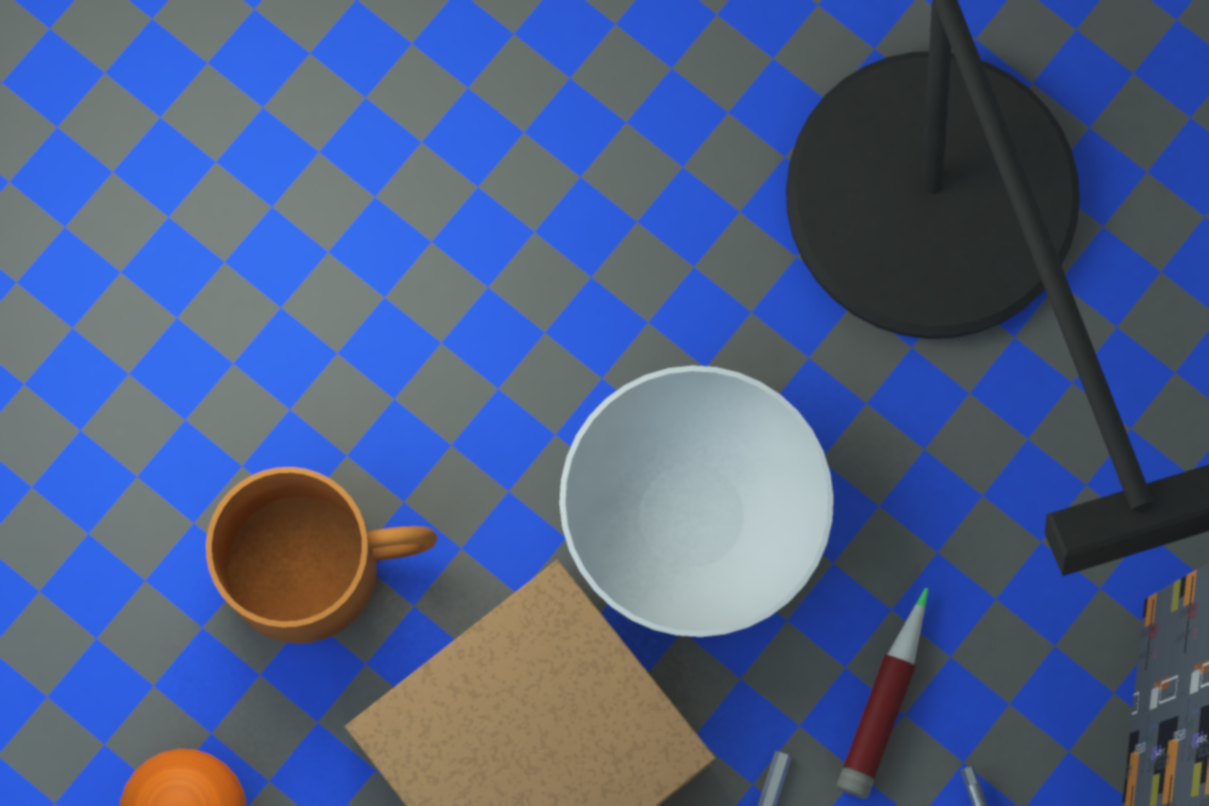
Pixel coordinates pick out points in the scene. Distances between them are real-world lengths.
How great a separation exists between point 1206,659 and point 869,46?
44.7 cm

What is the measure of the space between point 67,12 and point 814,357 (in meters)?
0.480

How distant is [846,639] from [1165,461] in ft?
0.692

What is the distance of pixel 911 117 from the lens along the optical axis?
5.795 ft

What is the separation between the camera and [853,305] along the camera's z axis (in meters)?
1.749

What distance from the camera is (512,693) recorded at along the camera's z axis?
1656 millimetres

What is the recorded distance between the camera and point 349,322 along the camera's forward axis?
5.764ft

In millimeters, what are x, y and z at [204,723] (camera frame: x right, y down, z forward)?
(-224, 180, 1715)

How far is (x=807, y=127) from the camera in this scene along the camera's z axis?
1.766 metres

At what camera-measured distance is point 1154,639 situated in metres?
1.689

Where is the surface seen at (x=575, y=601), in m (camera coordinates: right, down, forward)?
(-0.016, 0.108, 1.665)

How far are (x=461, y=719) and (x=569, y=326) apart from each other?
0.247 m

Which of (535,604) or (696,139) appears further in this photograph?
(696,139)

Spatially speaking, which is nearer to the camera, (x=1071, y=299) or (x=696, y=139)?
(x=1071, y=299)

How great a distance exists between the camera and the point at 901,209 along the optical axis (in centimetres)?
175.7

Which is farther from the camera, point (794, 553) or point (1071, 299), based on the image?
point (794, 553)

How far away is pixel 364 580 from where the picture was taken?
166.2cm
